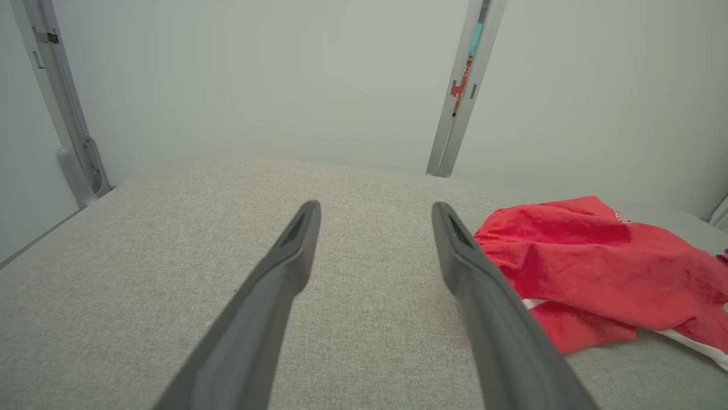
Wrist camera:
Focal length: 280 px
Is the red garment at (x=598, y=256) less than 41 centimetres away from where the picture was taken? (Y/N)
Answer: Y
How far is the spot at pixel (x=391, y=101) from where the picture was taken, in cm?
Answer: Its depth is about 71.5 centimetres.
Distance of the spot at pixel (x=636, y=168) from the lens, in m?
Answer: 0.811 metres.
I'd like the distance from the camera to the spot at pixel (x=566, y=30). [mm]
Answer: Approximately 636 millimetres.
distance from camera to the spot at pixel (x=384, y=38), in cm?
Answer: The spot at pixel (x=384, y=38) sits about 64.5 centimetres away.
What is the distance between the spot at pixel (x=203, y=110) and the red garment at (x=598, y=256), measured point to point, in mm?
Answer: They're about 839 millimetres apart.
